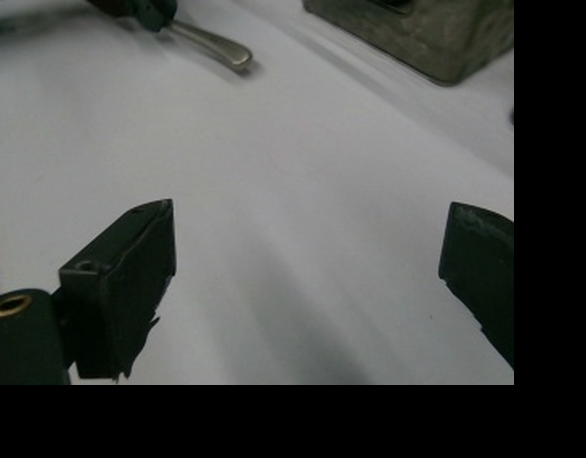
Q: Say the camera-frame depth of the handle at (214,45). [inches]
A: Roughly 9.8 inches.
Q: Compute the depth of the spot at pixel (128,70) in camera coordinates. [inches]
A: Estimated at 10.8 inches.
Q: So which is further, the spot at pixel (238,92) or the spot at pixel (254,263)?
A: My answer is the spot at pixel (238,92).
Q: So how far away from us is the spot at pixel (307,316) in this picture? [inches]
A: Estimated at 5.5 inches.
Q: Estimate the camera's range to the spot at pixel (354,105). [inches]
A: It's about 8.0 inches away.
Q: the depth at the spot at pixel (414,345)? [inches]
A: Its depth is about 4.9 inches.
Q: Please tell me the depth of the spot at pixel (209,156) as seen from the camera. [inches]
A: Roughly 8.0 inches from the viewpoint.
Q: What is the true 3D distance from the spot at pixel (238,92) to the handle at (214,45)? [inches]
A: Approximately 1.8 inches.
